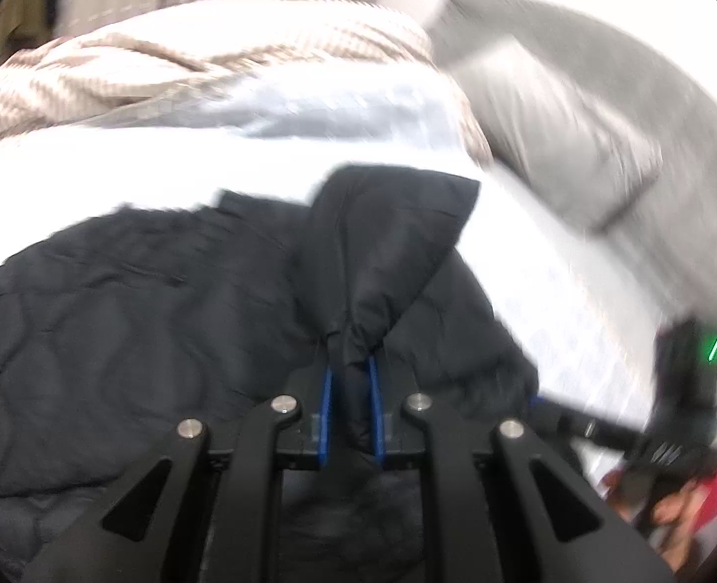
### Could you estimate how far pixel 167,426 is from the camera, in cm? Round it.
16 centimetres

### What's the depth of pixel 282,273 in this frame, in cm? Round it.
27 centimetres

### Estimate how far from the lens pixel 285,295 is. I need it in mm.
257 millimetres

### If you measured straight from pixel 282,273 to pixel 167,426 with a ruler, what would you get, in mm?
167 millimetres

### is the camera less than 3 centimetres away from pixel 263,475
no

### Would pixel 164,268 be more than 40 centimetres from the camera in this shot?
no

